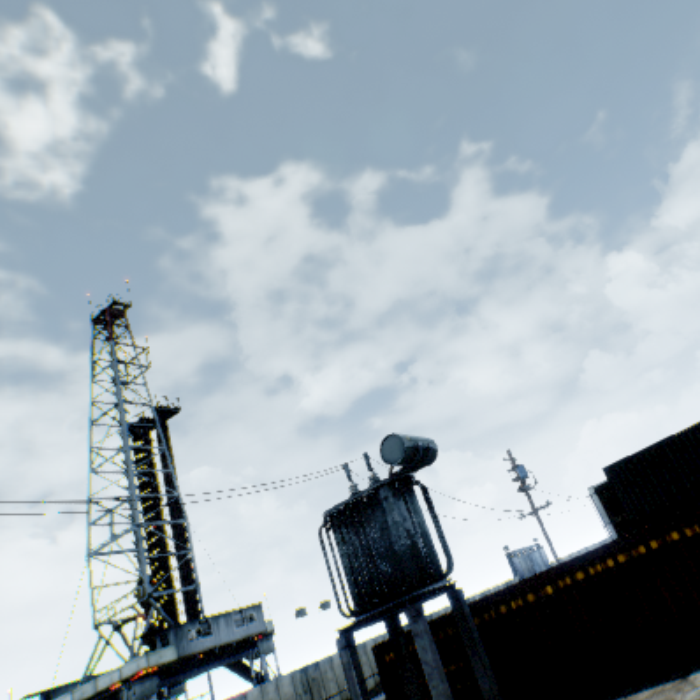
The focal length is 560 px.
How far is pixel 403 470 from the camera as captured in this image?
49.3ft

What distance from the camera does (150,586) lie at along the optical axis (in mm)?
39932

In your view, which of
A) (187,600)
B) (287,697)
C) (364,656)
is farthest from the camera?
(187,600)

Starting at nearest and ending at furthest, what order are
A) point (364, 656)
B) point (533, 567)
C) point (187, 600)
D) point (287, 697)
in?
point (287, 697) < point (364, 656) < point (187, 600) < point (533, 567)

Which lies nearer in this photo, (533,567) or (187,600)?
(187,600)

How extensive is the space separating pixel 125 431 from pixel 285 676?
69.6 ft

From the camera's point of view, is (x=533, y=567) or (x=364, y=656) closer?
(x=364, y=656)

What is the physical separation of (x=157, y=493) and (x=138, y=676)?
654 inches

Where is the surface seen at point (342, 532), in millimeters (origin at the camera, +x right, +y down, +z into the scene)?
(-30, 4789, 14885)

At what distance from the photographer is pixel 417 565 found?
552 inches

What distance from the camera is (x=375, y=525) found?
1432cm

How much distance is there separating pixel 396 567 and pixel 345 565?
5.29 ft

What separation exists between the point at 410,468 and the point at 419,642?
4.02m

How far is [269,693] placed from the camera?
3340 cm

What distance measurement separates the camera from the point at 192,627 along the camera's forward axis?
3622cm

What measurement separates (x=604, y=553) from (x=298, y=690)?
27.3m

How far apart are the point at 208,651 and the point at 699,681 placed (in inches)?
1277

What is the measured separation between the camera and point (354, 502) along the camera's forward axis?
1492cm

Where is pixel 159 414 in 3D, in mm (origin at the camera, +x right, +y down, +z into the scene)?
(-15027, 5585, 49629)

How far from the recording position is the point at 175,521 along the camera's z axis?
43.9 meters

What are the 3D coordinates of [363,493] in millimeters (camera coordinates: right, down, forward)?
(518, 3906, 15188)

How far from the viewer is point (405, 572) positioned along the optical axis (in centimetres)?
1413
